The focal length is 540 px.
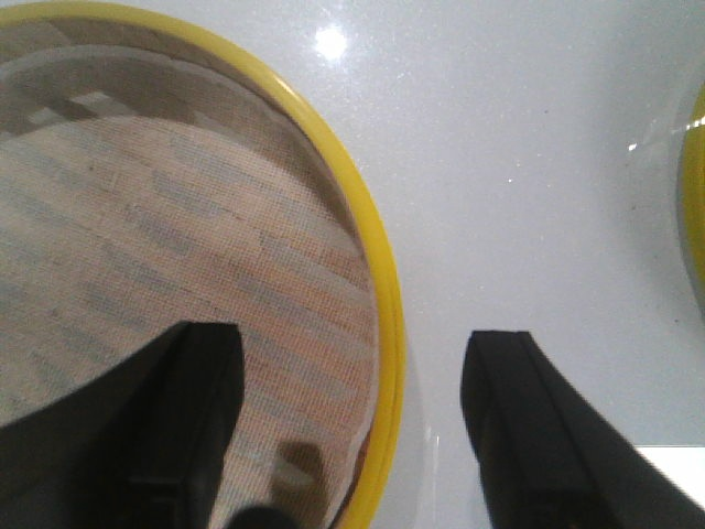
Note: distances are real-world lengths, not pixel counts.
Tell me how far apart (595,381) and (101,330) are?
18.7 cm

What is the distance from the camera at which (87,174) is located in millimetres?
208

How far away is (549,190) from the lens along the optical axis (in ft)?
0.72

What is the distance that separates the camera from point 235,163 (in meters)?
0.20

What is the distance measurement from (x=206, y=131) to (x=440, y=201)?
0.10 meters

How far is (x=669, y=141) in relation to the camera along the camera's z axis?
219mm

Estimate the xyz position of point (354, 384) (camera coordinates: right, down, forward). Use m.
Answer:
(0.000, 0.049, 0.185)

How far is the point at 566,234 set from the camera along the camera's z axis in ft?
0.71

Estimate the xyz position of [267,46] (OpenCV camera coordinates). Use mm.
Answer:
(-38, -85, 238)

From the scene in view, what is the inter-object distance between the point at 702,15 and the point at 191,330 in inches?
9.45

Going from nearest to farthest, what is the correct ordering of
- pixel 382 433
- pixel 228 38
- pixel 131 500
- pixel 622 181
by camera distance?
pixel 131 500 → pixel 382 433 → pixel 622 181 → pixel 228 38

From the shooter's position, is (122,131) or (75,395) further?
(122,131)

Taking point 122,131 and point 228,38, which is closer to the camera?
point 122,131

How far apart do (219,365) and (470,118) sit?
16.6 centimetres

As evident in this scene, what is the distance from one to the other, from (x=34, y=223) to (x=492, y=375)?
0.19m

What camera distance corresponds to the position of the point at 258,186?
0.20 meters

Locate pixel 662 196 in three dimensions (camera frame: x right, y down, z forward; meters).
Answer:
(0.123, -0.017, 0.216)

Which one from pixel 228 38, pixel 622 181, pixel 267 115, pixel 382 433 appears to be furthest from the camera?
pixel 228 38

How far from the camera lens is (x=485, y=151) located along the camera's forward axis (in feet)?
0.73

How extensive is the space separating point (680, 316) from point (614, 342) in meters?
0.03

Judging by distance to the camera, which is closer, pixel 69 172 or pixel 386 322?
pixel 386 322

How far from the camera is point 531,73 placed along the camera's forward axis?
8.95 inches

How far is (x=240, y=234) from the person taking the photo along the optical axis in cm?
20.2
